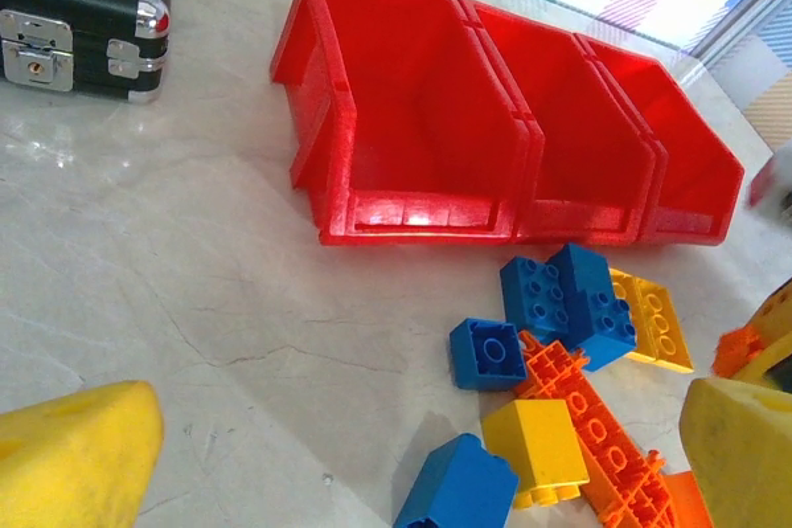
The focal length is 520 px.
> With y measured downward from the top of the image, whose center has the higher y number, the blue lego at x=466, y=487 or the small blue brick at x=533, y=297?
The blue lego.
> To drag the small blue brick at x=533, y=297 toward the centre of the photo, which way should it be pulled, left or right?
Left.
